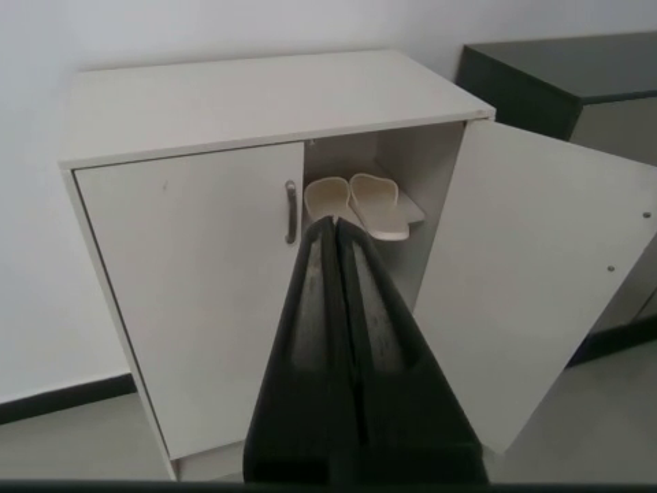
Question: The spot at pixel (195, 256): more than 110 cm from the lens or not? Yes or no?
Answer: No

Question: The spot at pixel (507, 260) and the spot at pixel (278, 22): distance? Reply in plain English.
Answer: ~41.8 cm

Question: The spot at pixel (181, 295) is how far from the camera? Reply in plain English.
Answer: Roughly 47.4 cm.

